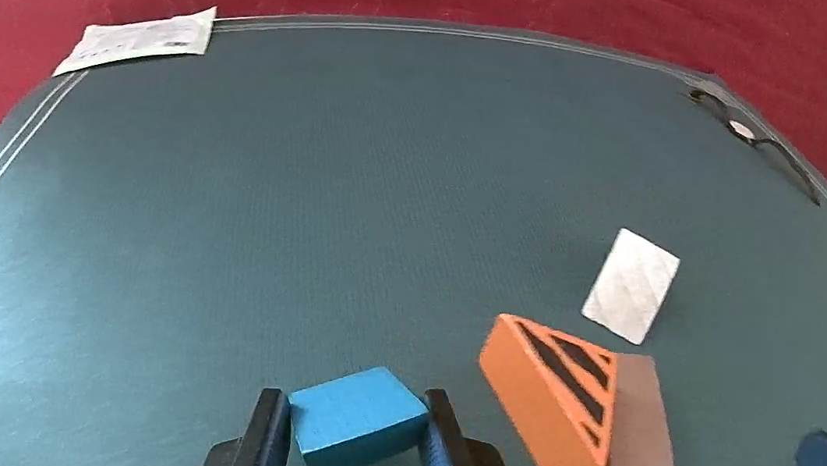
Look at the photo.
If you cut the photo vertically between the tan block at (x=644, y=432) and the small blue block at (x=360, y=424), would the small blue block at (x=360, y=424) be on the right-hand piece?
no
Is it untrue that the small blue block at (x=360, y=424) is not right of the tan block at (x=644, y=432)?
no
Using a depth slice that isolates whichever of the white wedge and the small blue block at (x=360, y=424) is nearer, would the slice exclude the small blue block at (x=360, y=424)?
no
Moving sideways at a steady speed, the white wedge would exit the picture quickest by heading which way, right or left?
right
